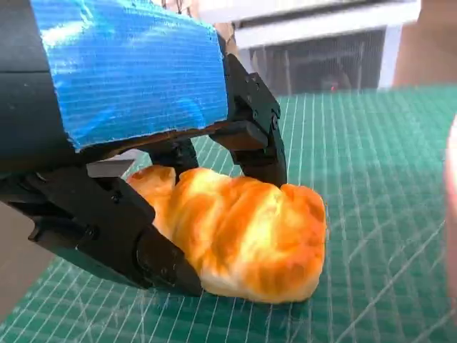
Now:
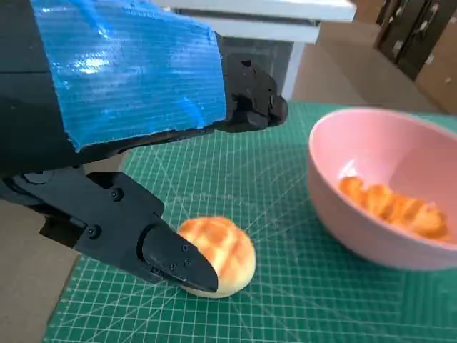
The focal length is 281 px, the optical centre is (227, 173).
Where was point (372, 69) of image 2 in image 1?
out of view
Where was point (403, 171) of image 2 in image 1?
out of view
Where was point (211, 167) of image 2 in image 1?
hidden
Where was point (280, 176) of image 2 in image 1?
[371, 240]
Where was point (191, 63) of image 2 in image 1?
moved
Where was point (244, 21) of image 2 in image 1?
[313, 17]
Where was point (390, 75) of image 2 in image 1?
out of view
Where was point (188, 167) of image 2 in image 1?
hidden
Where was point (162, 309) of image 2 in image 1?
out of view
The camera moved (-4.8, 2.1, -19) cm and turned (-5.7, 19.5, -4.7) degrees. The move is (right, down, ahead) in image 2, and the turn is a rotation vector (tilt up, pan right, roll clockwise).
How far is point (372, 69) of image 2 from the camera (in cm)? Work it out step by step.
Match in image 1: out of view, so can't triangulate
Depth ~ 242.0 cm
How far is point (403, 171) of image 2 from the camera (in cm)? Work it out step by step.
Match in image 1: out of view, so can't triangulate
Depth ~ 33.5 cm
